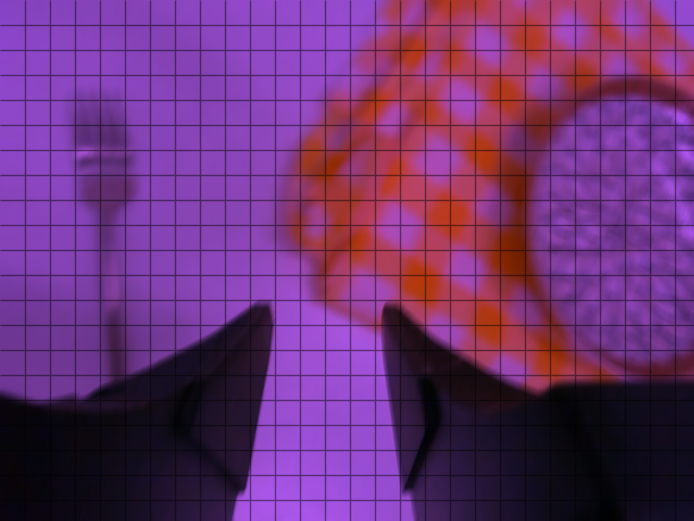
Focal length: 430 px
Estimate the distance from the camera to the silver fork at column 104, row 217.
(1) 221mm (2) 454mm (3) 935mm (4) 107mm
1
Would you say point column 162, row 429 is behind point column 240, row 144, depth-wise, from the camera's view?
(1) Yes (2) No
2
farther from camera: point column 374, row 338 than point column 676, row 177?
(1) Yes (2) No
2
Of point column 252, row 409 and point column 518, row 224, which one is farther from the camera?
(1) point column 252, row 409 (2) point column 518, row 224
2
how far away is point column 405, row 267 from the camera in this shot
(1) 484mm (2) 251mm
2
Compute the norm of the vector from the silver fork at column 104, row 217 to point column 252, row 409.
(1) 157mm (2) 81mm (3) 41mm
1
